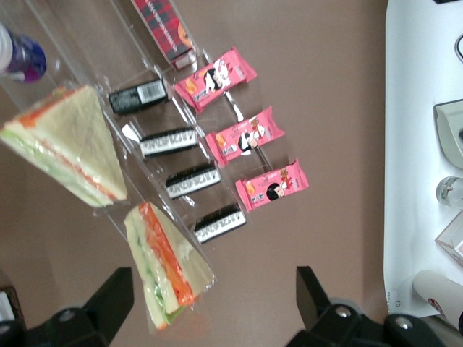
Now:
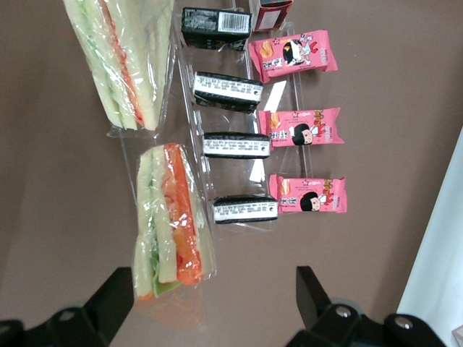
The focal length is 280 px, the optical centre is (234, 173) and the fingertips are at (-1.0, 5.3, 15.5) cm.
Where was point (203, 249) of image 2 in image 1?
[192, 275]
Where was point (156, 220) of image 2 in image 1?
[151, 268]
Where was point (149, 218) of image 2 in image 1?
[146, 269]
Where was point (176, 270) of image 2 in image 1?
[177, 300]
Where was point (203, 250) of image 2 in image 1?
[192, 276]
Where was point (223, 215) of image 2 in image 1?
[204, 236]
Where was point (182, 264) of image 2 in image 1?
[179, 294]
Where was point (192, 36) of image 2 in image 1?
[124, 113]
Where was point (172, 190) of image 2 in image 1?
[155, 242]
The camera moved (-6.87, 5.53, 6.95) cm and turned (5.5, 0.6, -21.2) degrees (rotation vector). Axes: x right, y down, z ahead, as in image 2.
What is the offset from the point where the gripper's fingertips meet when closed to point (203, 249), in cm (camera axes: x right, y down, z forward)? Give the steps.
Match in image 1: (192, 275)
Lens distortion: small
Corrected for the turn = (192, 275) rotated by (-5.5, -0.6, 21.2) degrees = (147, 282)
Disparity in x = 147 − 203 = -56 px
Pixels from centre = 147 − 234 = -87 px
Depth = (focal length × move right − pixels from centre × move ahead) ÷ disparity = (280 × (-6.87) − (-87) × 6.95) ÷ (-56) = (-1923.6 − (-604.65)) ÷ (-56) = -1318.95 ÷ (-56) = 23.6 cm
Right of the camera = (x − centre x) × depth ÷ focal length = (203 − 234) × 23.6 ÷ 280 = -2.6 cm
Down from the camera = (y − centre y) × depth ÷ focal length = (249 − 173) × 23.6 ÷ 280 = 6.4 cm
From the fingertips = (right, down, depth) − fingertips = (-2.6, 6.4, 23.6) − (-1.0, 5.3, 15.5) = (-1.6, 1.1, 8.1) cm
If I closed now, would that point be between the fingertips? no
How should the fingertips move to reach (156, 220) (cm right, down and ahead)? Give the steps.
Match in image 1: (151, 268)
Lens distortion: small
Corrected for the turn = (151, 268) rotated by (-5.5, -0.6, 21.2) degrees = (110, 260)
Disparity in x = 110 − 156 = -46 px
Pixels from centre = 110 − 234 = -124 px
Depth = (focal length × move right − pixels from centre × move ahead) ÷ disparity = (280 × (-6.87) − (-124) × 6.95) ÷ (-46) = (-1923.6 − (-861.8)) ÷ (-46) = -1061.8 ÷ (-46) = 23.1 cm
Right of the camera = (x − centre x) × depth ÷ focal length = (156 − 234) × 23.1 ÷ 280 = -6.4 cm
Down from the camera = (y − centre y) × depth ÷ focal length = (220 − 173) × 23.1 ÷ 280 = 3.9 cm
From the fingertips = (right, down, depth) − fingertips = (-6.4, 3.9, 23.1) − (-1.0, 5.3, 15.5) = (-5.4, -1.4, 7.6) cm
If I closed now, would that point be between the fingertips? no
